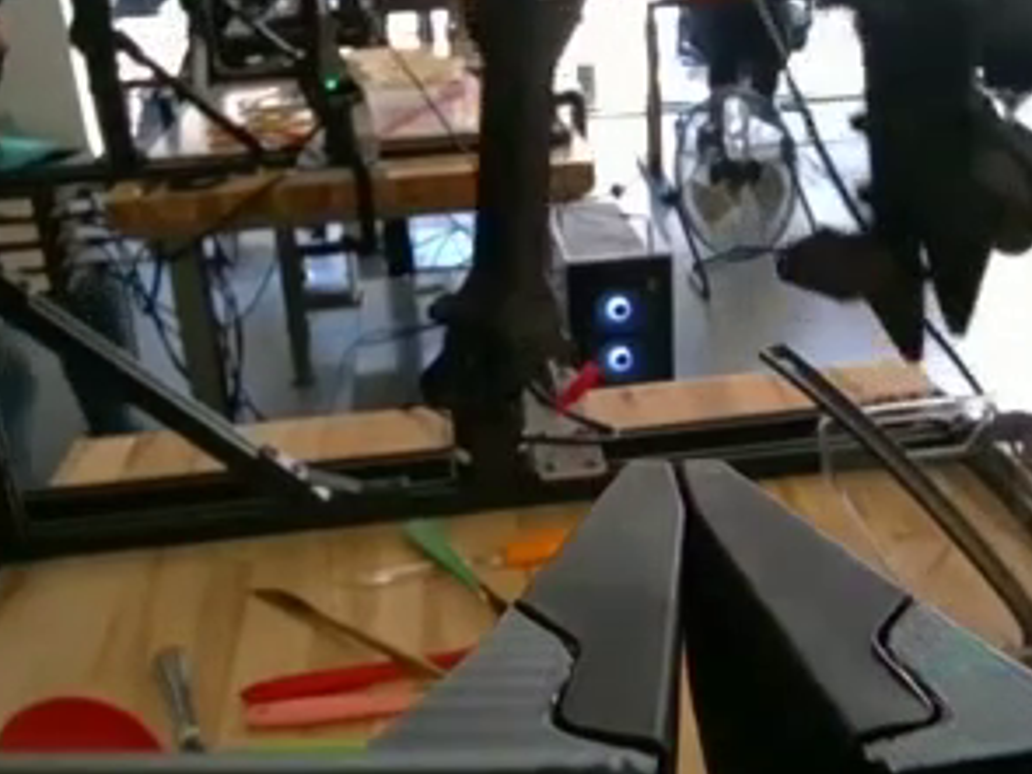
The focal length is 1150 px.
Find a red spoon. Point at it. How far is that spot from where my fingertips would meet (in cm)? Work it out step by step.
Where the fingertips would meet: at (695, 520), depth ≈ 10.9 cm
Red spoon: at (75, 723), depth ≈ 58.5 cm
Ahead = object depth - fingertip depth = 58.5 - 10.9 = 47.6 cm
Right of the fingertips ≈ -27.3 cm
Down from the fingertips ≈ 18.6 cm
Straight-line distance = √(ahead² + right² + down²) = √(47.6² + (-27.3)² + 18.6²) = 57.9 cm
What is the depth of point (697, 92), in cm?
400.5
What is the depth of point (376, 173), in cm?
174.8
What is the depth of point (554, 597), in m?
0.077
